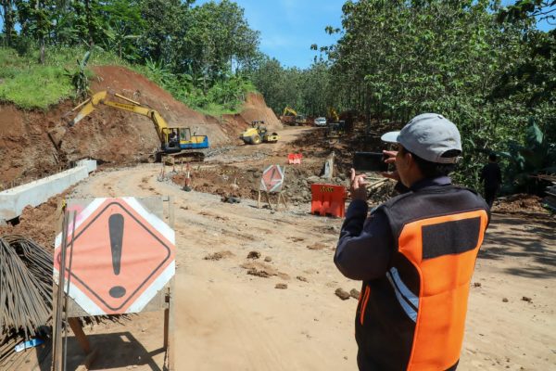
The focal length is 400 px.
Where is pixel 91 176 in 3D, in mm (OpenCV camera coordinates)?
(-9625, -454, 20781)

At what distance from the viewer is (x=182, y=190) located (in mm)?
16828

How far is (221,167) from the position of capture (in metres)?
23.5

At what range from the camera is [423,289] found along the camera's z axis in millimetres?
1738

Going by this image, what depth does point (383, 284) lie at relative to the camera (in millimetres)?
1824

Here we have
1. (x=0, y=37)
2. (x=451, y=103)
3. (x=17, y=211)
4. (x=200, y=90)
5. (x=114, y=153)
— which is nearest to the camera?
(x=17, y=211)

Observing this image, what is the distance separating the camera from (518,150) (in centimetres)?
1473

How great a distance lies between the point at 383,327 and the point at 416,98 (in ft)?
65.1

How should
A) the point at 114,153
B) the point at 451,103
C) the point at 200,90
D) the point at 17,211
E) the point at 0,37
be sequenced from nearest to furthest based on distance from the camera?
the point at 17,211
the point at 451,103
the point at 114,153
the point at 0,37
the point at 200,90

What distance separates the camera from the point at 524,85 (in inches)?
479

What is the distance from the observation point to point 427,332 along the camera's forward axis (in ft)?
5.82

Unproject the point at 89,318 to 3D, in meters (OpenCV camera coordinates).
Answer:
(-2.19, 1.55, 4.69)

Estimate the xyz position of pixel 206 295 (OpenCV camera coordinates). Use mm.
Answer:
(-976, 1492, 5477)

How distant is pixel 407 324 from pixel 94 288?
2.93m

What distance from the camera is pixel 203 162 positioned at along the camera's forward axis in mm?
26531

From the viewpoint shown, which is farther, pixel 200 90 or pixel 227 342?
pixel 200 90

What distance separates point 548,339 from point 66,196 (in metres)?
14.5

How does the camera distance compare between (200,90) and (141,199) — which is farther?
(200,90)

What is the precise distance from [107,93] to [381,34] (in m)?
20.0

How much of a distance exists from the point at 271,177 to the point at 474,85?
1457cm

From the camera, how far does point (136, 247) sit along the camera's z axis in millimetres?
3783

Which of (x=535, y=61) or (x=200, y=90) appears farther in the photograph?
(x=200, y=90)

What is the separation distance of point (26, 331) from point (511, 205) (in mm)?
14977
